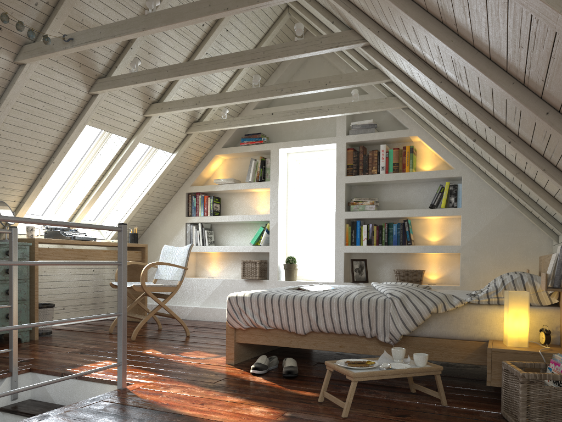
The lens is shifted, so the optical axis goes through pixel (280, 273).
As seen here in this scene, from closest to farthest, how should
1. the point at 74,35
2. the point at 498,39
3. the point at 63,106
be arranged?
1. the point at 498,39
2. the point at 74,35
3. the point at 63,106

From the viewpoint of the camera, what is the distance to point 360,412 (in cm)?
208

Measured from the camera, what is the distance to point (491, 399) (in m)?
2.30

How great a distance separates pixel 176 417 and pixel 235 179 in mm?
3488

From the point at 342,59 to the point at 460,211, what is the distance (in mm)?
1640

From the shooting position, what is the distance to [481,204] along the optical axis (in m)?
4.07

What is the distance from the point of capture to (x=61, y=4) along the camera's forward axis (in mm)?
2917

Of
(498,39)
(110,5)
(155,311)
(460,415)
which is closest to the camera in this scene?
(498,39)

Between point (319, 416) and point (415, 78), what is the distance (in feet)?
5.86

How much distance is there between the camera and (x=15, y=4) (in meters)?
2.78

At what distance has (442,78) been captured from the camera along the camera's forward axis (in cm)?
201

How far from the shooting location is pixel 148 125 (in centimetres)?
420

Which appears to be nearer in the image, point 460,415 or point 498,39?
point 498,39

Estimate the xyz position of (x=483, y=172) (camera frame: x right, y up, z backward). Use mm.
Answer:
(1513, 755, -3610)

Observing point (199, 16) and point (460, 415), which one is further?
point (199, 16)

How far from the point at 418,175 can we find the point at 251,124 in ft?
5.12

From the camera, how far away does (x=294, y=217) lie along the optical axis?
5.09 meters

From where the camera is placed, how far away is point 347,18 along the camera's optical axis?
258 centimetres

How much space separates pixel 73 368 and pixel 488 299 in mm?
2334

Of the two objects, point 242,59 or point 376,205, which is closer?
point 242,59

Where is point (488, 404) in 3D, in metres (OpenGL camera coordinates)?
(0.95, -0.60, -2.21)

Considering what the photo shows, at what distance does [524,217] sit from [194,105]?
112 inches

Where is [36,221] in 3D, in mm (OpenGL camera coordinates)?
(-985, 210, -1944)
